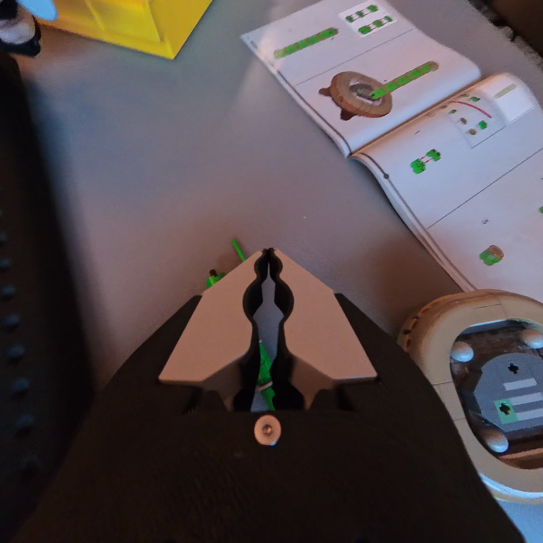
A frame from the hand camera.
How far does the camera sit from the spot at column 513, row 444 (millimetres)? Number only.
Answer:
112
How far does the camera sit from the spot at column 178, row 370 (millimetres)? Number only.
Answer:
67
How far does the camera sit from the spot at column 200, row 323 (millimetres)? Number only.
Answer:
82
